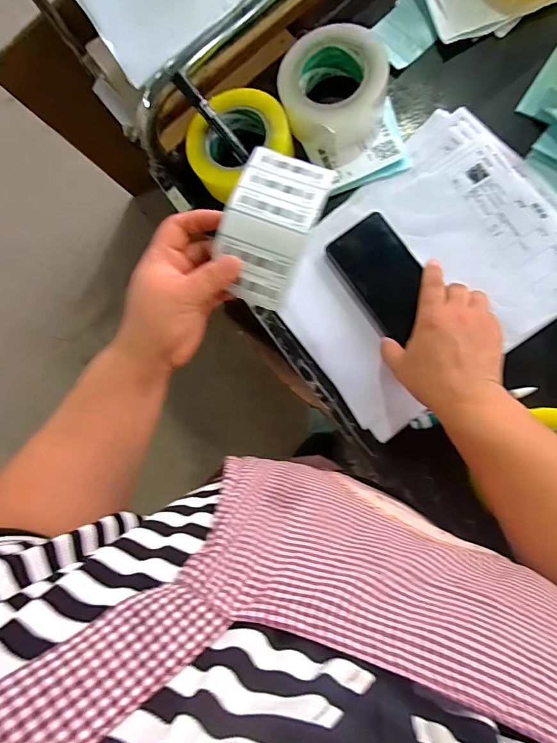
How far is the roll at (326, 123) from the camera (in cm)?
48.7
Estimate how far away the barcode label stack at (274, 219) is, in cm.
34.3
